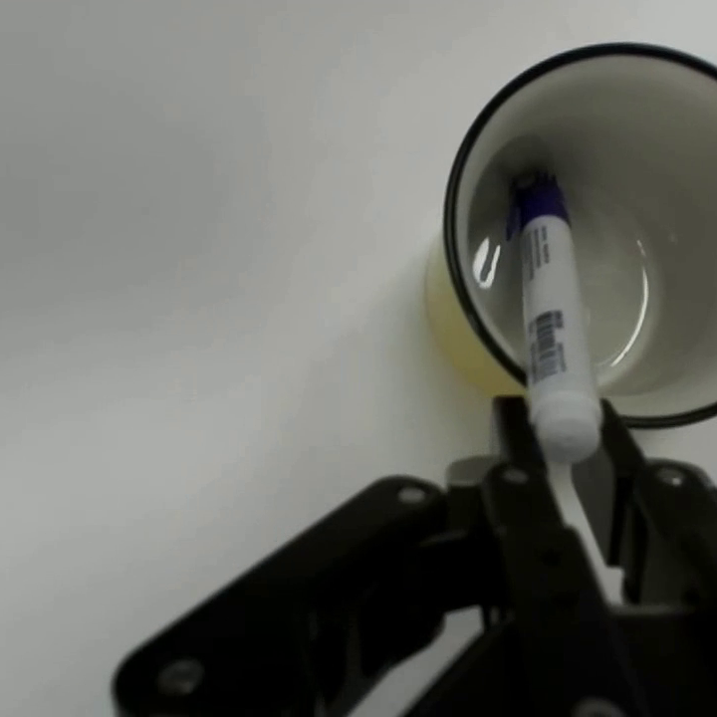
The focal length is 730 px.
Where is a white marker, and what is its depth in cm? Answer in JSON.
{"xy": [560, 366], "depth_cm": 15.6}
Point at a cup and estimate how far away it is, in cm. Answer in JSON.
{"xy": [701, 200], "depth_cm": 21.8}
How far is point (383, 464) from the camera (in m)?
0.252
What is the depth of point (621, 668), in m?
0.076
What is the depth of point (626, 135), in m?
0.214
